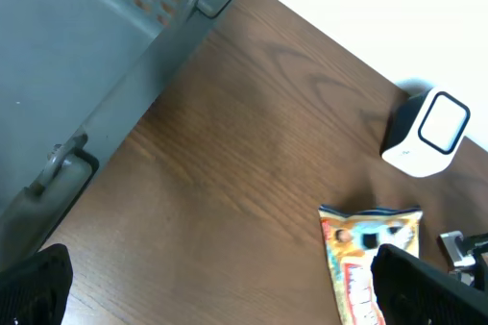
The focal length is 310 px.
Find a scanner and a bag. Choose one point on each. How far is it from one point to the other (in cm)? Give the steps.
Scanner: at (429, 132), depth ≈ 46.9 cm
Bag: at (361, 253), depth ≈ 45.6 cm
Difference across the image ≈ 21.0 cm
Depth difference = 46.9 − 45.6 = 1.3 cm
Distance = √(difference across the image² + depth difference²) = √(21.0² + 1.3²) = 21.0 cm
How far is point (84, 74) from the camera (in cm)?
37.6
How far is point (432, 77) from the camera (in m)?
0.52
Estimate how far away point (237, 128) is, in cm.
45.1
